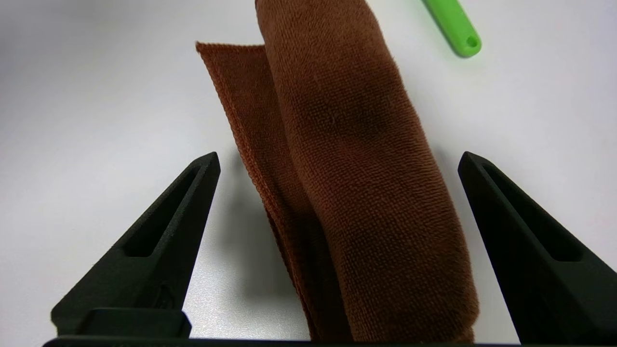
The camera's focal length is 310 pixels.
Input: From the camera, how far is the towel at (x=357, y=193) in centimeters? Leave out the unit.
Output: 10.6
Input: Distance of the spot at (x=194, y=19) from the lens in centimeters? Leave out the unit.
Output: 18.5
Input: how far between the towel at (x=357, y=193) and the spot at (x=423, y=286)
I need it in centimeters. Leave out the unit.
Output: 3.5
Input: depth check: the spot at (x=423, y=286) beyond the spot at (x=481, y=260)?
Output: nope
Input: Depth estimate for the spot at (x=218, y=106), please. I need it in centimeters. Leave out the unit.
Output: 17.0
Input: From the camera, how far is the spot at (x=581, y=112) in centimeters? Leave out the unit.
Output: 18.5
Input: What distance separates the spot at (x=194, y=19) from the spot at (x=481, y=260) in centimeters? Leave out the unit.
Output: 20.9
